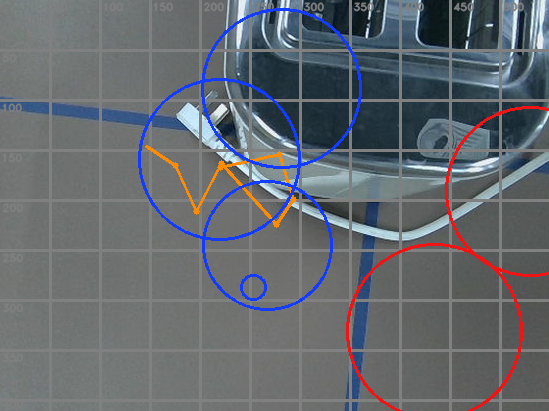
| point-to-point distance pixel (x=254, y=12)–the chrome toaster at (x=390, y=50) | 2.4 inches |
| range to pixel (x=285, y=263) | 15.7 inches |
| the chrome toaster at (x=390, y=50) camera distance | 8.5 inches |
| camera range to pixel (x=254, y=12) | 8.7 inches |
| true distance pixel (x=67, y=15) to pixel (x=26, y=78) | 2.4 inches |
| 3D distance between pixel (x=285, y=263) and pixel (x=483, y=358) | 6.8 inches |
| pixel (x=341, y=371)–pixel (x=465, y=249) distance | 5.4 inches |
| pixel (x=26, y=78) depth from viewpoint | 16.4 inches |
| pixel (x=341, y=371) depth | 15.4 inches |
